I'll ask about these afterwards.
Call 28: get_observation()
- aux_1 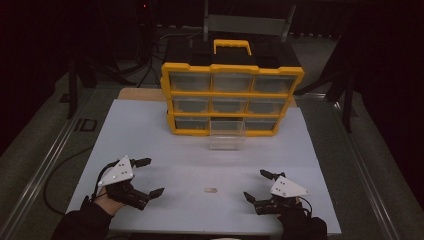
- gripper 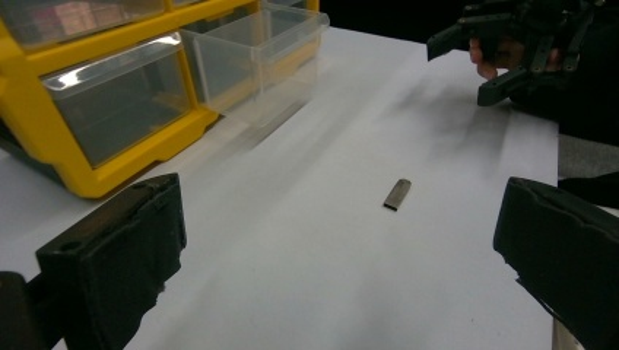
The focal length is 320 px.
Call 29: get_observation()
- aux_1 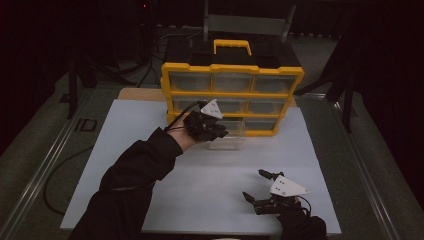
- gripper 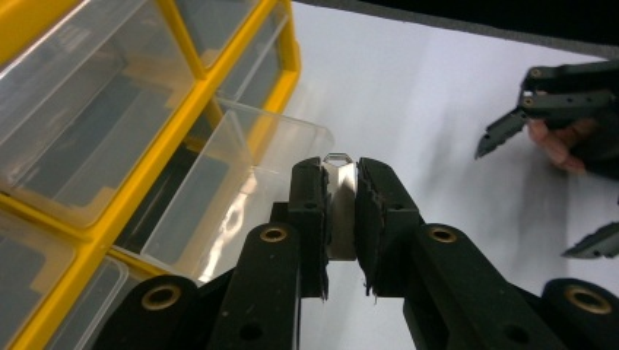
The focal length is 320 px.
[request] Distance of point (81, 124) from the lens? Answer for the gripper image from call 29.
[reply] 14.3 cm
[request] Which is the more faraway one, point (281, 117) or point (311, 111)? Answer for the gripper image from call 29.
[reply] point (311, 111)
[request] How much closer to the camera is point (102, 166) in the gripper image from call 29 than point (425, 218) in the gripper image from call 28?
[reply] 9.7 cm
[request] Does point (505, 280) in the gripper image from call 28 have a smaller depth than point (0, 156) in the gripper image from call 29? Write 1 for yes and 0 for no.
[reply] 0
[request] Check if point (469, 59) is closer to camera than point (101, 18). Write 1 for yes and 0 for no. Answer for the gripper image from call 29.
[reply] 0
